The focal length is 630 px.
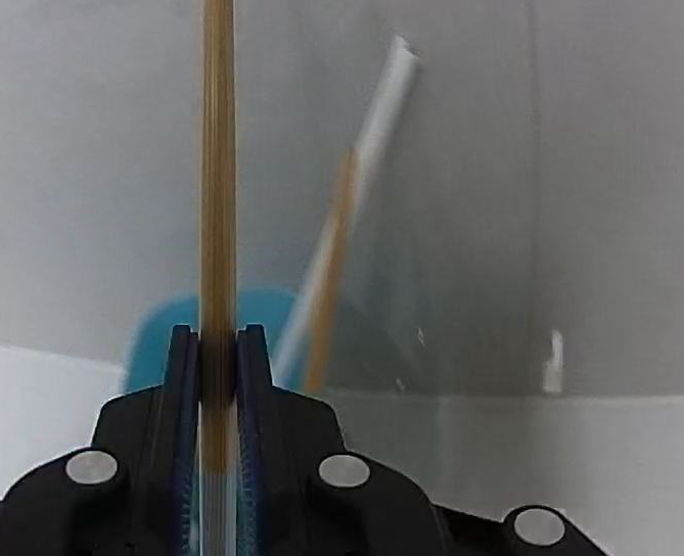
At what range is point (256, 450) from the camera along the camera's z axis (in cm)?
9.0

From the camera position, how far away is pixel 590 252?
0.26 meters

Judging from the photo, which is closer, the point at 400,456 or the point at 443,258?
the point at 443,258

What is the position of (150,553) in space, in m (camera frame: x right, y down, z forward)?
(-0.022, 0.035, 0.071)

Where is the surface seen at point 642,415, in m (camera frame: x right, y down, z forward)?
(0.172, 0.081, 0.324)

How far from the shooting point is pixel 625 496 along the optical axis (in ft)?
0.97

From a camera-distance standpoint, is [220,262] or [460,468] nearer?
[220,262]

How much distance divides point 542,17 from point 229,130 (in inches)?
4.67

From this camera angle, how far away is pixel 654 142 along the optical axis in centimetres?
21.0

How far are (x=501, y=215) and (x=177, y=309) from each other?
0.14m

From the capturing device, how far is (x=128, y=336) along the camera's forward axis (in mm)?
380

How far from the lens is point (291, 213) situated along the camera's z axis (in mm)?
271

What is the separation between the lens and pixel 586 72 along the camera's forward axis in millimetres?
196

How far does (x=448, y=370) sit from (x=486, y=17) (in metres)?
0.20

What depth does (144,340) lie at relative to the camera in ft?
0.86

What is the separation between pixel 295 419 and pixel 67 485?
0.04m

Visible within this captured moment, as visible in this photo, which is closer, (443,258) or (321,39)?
(321,39)

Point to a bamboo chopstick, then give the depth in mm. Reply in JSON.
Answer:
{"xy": [217, 98], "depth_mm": 124}
